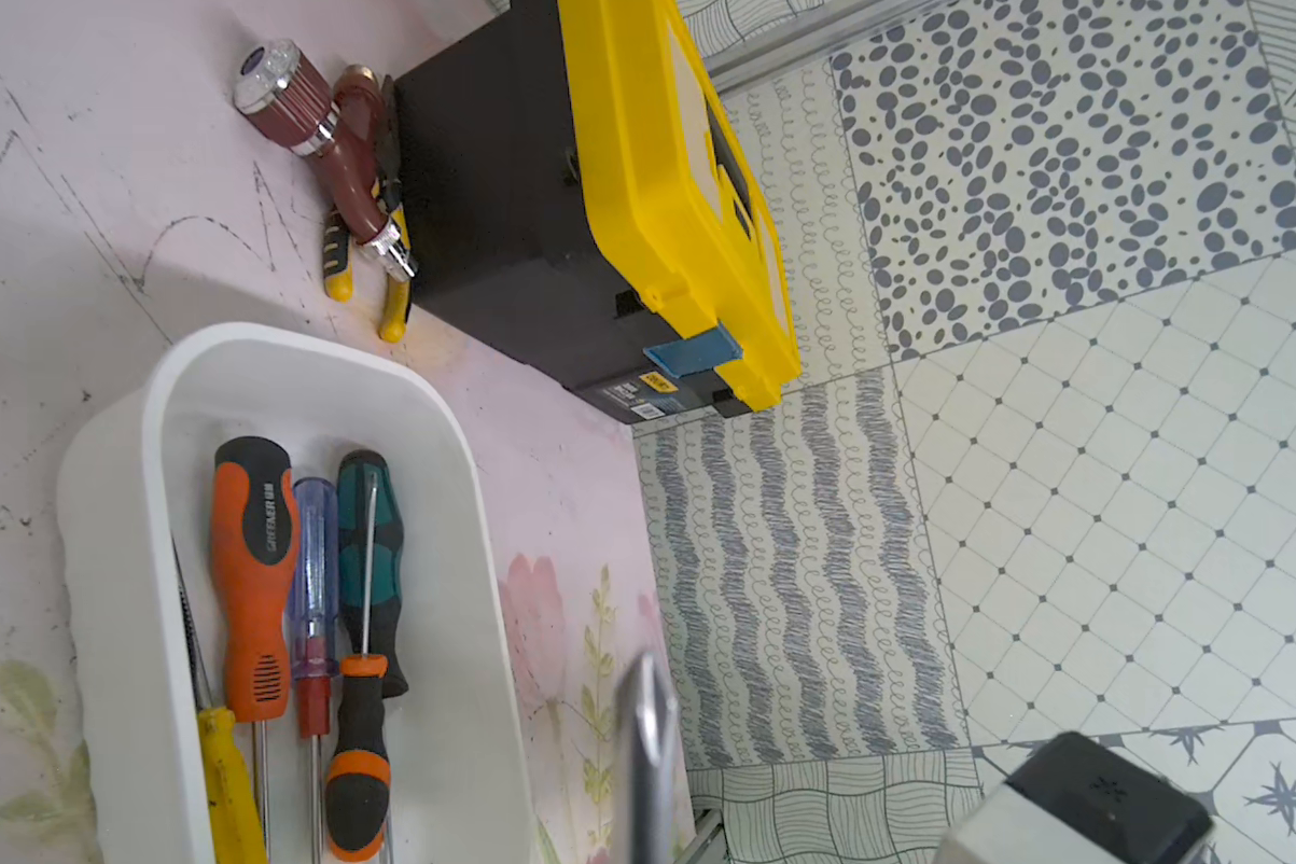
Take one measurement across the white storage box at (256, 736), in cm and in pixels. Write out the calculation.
Physical size ~ 16.6 cm
Endpoints: (92, 760), (514, 701)
Size in pixels = sqrt((514 - 92)**2 + (760 - 701)**2) = 426 px
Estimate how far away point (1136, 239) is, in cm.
65.5
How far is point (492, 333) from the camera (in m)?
0.492
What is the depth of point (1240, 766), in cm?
61.1
